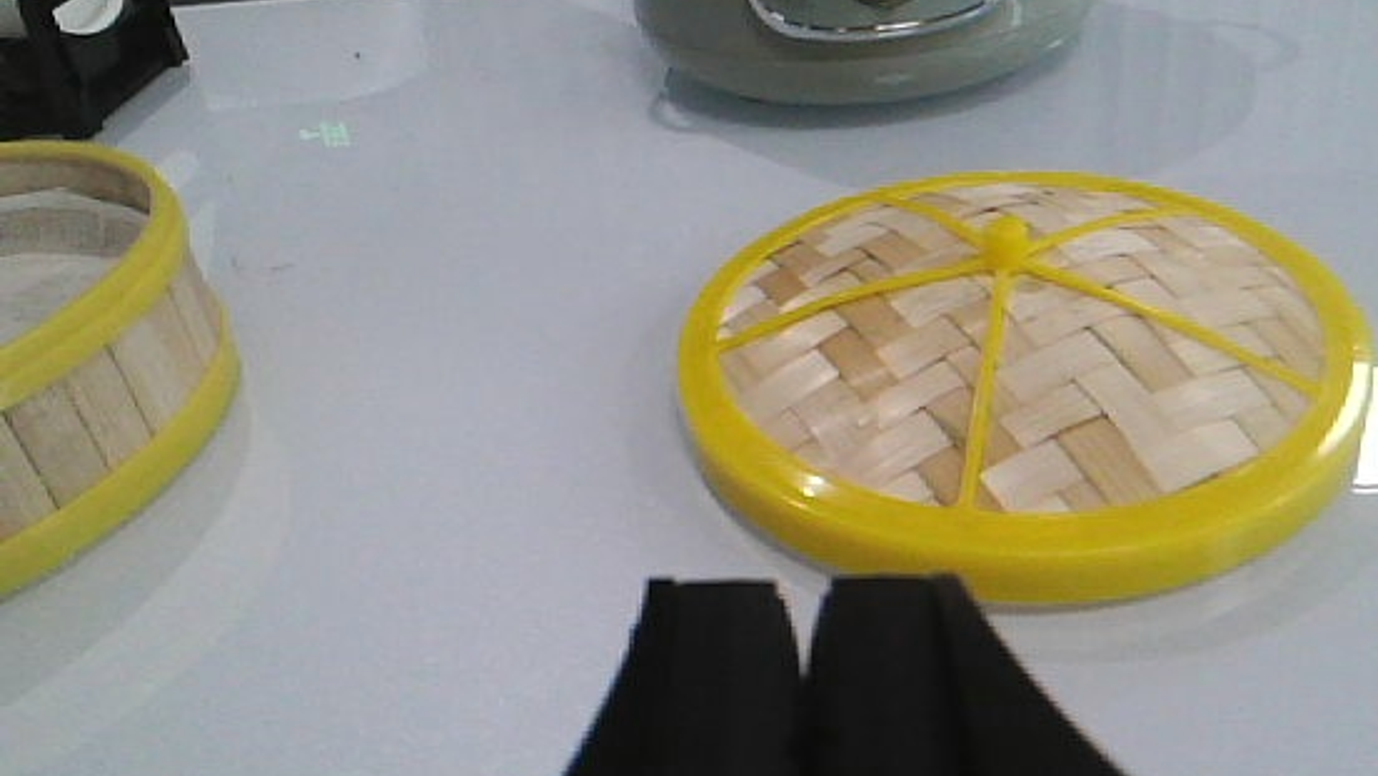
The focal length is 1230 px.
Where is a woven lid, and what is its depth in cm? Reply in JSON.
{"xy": [1057, 390], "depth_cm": 34.9}
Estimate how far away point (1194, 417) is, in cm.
34.2
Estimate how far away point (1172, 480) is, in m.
0.327
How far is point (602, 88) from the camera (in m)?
0.663
